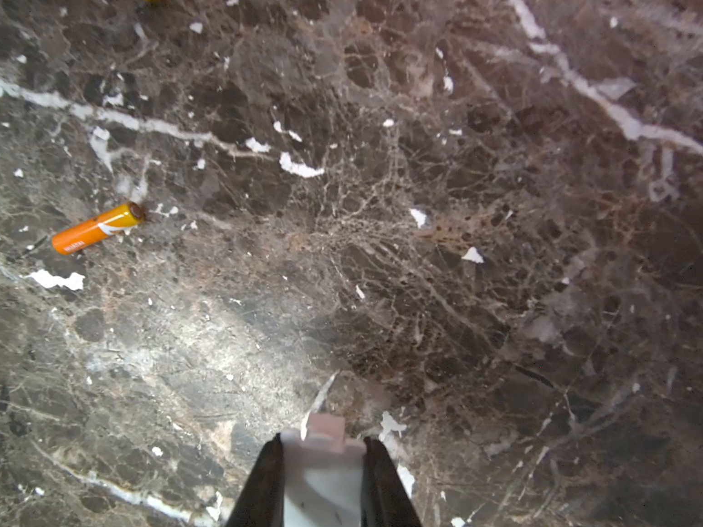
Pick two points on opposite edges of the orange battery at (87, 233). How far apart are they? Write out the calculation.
Physical size ~ 4.5 cm
Edges: (54, 248), (141, 209)
Size in the image = sqrt((141 - 54)**2 + (248 - 209)**2) = 95 px
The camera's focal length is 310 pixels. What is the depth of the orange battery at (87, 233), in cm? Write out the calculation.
Depth = focal length * physical size / size in the image = 310 * 4.5 / 95 = 14.7 cm
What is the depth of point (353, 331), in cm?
14.0
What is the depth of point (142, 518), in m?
0.155
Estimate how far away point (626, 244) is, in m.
0.126
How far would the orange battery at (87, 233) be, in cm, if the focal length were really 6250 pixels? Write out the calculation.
Depth = focal length * physical size / size in the image = 6250 * 4.5 / 95 = 296.1 cm
